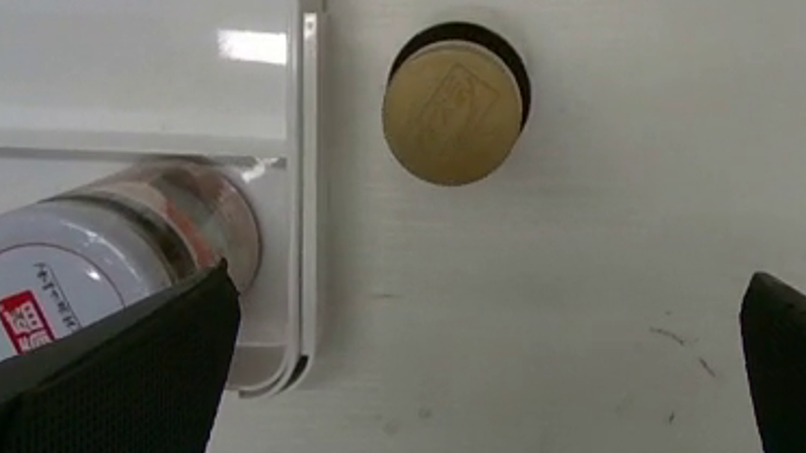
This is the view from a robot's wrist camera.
### I need the approach-axis distance from the fingertips to the jar @ 61,263. Answer in a sentence.
The approach-axis offset between the TCP and the jar @ 61,263 is 41 millimetres.

### How far apart sideways are the gripper tips and the jar @ 61,263, and in what direction? Answer in a sentence.
The TCP must translate sideways to align with the jar @ 61,263, by 112 millimetres to the left.

